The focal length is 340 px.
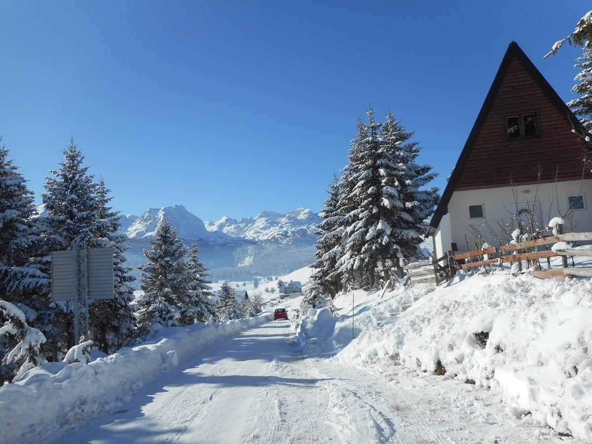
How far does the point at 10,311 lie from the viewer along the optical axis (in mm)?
5789

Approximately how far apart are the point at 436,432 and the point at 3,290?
17.4m

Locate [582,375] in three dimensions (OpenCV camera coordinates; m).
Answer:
(3.53, 1.89, 4.23)

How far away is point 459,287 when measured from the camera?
9.84 m

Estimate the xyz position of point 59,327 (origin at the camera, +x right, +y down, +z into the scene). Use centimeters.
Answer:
(-1091, 486, 1583)

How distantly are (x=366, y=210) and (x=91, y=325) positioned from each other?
54.0ft

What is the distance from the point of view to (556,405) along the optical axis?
4.23 meters

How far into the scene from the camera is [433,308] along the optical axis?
362 inches

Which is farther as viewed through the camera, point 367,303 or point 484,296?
point 367,303

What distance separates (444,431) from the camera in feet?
14.6

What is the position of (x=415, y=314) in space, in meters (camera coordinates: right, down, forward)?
(3.43, 2.66, 9.88)

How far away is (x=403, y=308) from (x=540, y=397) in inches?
292

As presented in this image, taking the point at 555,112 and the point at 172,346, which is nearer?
the point at 172,346

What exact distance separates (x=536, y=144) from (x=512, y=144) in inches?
39.1

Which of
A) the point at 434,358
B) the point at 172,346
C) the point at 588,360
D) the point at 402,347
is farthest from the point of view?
the point at 172,346

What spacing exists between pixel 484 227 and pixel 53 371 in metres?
17.0

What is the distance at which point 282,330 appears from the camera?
84.5 ft

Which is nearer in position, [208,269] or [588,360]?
[588,360]

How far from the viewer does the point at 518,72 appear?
15992 mm

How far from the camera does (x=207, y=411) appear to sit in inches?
221

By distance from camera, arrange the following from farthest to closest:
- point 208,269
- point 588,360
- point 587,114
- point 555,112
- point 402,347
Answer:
point 208,269 → point 587,114 → point 555,112 → point 402,347 → point 588,360

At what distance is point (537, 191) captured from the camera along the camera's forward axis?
51.9 ft

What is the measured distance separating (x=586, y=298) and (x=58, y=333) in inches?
697
